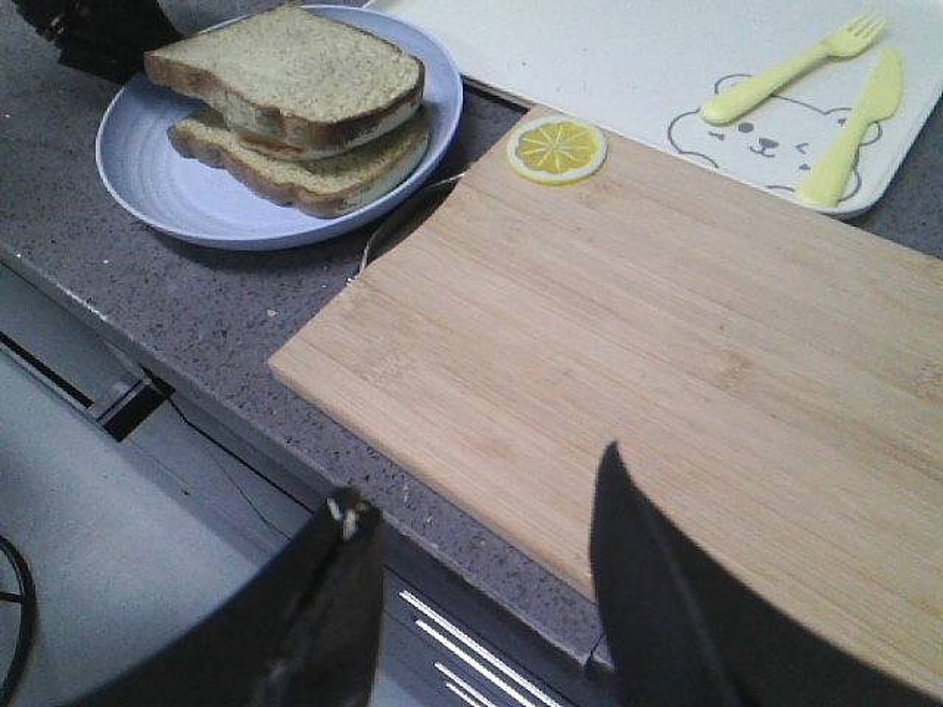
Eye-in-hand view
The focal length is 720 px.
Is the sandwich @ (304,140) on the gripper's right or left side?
left
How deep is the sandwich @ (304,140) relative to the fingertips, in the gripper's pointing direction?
30 cm
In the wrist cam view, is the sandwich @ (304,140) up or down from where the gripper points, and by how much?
3 cm up
